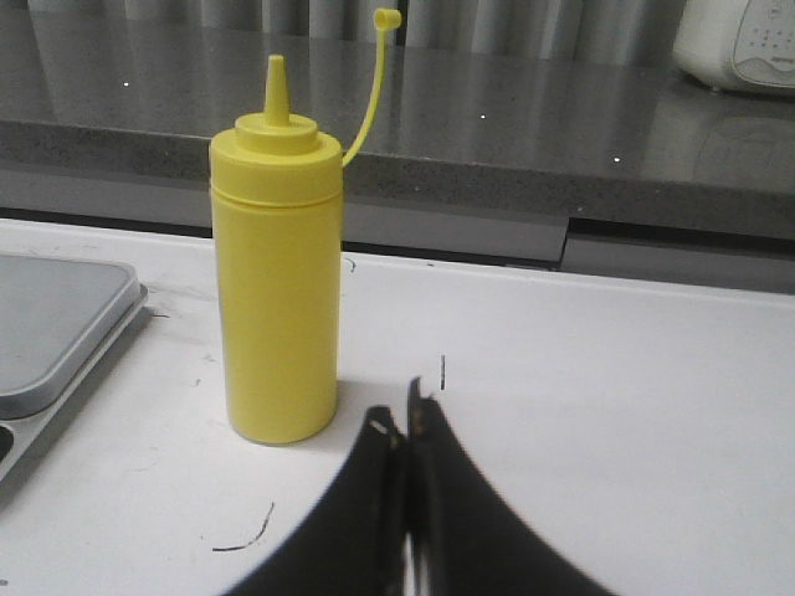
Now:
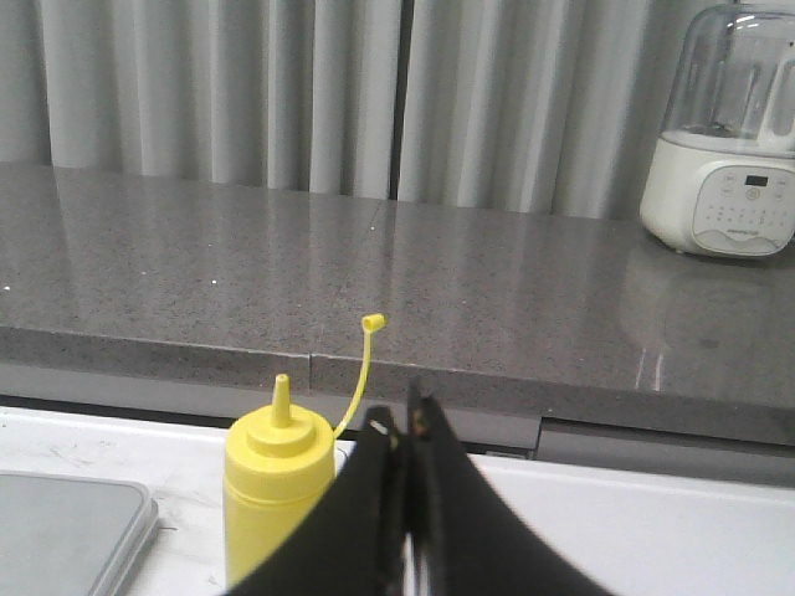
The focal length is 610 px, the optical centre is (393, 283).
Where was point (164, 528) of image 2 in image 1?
[155, 315]
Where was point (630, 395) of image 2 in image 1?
[671, 188]
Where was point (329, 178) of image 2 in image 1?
[330, 27]
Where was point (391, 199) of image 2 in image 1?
[399, 45]
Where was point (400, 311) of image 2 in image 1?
[412, 120]
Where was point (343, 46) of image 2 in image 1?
out of view
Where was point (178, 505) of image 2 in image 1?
[171, 298]
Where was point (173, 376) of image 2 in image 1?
[160, 175]
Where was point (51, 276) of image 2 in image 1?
[23, 82]
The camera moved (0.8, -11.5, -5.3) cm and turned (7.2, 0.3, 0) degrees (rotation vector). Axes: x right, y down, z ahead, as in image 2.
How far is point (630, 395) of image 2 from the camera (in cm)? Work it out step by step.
Match in image 1: (671, 188)
Lens distortion: small
Corrected for the turn = (671, 188) rotated by (-7.2, -0.3, 0) degrees = (664, 266)
Disparity in y = 266 − 395 = -129 px
Pixels from centre = 266 − 283 = -17 px
Depth = (focal length × move down − pixels from centre × move ahead) ÷ disparity = (610 × (-11.5) − (-17) × (-5.3)) ÷ (-129) = (-7015 − 90.1) ÷ (-129) = -7105.1 ÷ (-129) = 55.1 cm
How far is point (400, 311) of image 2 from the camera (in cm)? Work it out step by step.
Match in image 1: (412, 120)
Lens distortion: small
Corrected for the turn = (412, 120) rotated by (-7.2, -0.3, 0) degrees = (408, 200)
Disparity in y = 200 − 311 = -111 px
Pixels from centre = 200 − 283 = -83 px
Depth = (focal length × move down − pixels from centre × move ahead) ÷ disparity = (610 × (-11.5) − (-83) × (-5.3)) ÷ (-111) = (-7015 − 439.9) ÷ (-111) = -7454.9 ÷ (-111) = 67.2 cm
